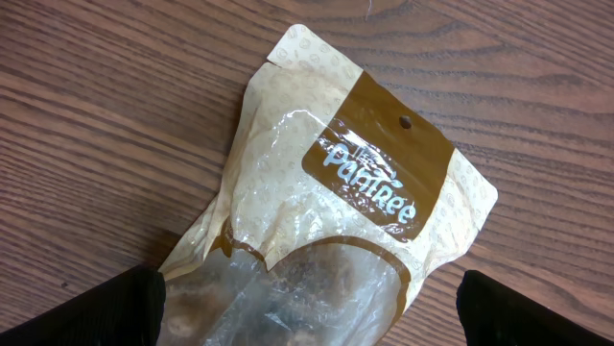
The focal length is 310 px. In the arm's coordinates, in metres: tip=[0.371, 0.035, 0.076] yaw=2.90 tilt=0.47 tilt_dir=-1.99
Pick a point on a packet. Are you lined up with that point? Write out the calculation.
Packet: at (352, 203)
Spot straight below the gripper: (296, 245)
Offset right in the picture ≈ 0.028 m
Offset up in the picture ≈ 0.020 m
Picture right, in the arm's axes = (cos(yaw), sin(yaw)) = (cos(2.90), sin(2.90)) = (-0.971, 0.239)
Picture up, in the arm's axes = (-sin(yaw), cos(yaw)) = (-0.239, -0.971)
Move = offset right × picture right + offset up × picture up = 0.028 × (-0.971, 0.239) + 0.020 × (-0.239, -0.971) = (-0.032, -0.013) m
Goal = tip + move = (0.371, 0.035) + (-0.032, -0.013) = (0.339, 0.022) m
Distance to move = √((-0.032)² + (-0.013)²) = 0.035 m
Lined up (within 0.02 m)? 0.035 ≥ 0.02, so no
